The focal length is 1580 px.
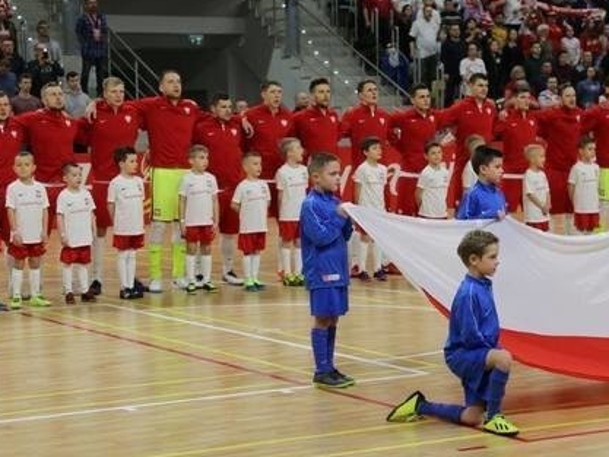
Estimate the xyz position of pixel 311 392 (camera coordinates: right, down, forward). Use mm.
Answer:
(53, 1162, 11292)

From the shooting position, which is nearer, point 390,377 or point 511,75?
point 390,377

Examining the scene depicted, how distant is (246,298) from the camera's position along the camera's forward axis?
16.9 meters

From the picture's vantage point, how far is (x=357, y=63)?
102 feet

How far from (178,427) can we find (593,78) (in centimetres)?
2010

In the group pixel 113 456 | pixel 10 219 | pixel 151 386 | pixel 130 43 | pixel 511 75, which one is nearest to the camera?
pixel 113 456

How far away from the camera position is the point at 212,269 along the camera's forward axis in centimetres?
1962

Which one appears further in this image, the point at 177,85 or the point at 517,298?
the point at 177,85

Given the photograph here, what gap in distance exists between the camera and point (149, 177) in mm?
17797

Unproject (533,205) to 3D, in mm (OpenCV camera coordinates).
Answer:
(2627, -267, 18047)

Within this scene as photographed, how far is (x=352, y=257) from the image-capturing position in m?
18.8

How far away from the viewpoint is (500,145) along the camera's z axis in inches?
775

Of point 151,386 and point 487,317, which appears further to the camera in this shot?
point 151,386

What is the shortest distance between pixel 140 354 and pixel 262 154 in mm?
5378

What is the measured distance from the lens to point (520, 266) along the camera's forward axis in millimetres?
11052

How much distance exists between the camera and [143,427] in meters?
10.2

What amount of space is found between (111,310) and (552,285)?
20.8ft

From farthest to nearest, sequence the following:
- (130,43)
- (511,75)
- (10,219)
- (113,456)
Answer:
(130,43) → (511,75) → (10,219) → (113,456)

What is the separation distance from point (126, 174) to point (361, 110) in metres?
3.28

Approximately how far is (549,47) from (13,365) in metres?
18.4

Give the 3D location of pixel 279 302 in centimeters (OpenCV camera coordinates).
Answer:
(-26, 77, 1645)

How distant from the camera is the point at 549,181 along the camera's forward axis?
19.7 meters

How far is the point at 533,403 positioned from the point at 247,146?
27.4 ft
